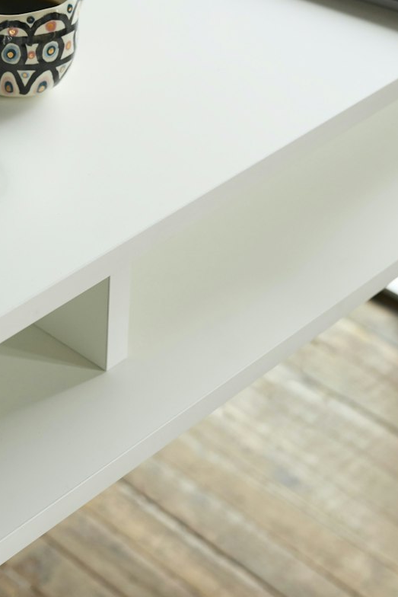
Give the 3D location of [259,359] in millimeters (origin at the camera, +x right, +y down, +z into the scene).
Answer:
(53, 54, 1136)

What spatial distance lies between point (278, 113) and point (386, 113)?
1.38ft

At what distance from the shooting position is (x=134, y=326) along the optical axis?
3.89ft

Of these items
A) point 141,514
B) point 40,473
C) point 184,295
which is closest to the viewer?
point 40,473

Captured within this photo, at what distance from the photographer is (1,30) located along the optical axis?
1.03 meters

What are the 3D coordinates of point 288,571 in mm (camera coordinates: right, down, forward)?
(124, 378, 1813)

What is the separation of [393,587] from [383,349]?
483mm

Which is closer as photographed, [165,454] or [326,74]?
[326,74]

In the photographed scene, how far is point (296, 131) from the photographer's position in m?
1.06

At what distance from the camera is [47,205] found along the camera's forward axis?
0.96 meters

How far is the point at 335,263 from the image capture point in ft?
4.07

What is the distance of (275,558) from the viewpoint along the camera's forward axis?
183cm

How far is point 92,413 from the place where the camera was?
109cm

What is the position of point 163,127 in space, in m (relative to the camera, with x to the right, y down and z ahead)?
(-0.03, -0.14, 1.05)

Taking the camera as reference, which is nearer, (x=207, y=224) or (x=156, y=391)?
(x=156, y=391)

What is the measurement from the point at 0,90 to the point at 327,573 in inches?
39.1

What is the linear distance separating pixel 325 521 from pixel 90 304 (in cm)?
89

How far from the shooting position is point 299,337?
1.17 m

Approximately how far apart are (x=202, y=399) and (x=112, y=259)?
0.71 ft

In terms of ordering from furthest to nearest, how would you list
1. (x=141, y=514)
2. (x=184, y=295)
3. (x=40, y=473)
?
(x=141, y=514) → (x=184, y=295) → (x=40, y=473)

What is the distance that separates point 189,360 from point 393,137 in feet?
1.43

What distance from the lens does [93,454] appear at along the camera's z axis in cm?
105

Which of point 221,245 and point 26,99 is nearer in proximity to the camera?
point 26,99
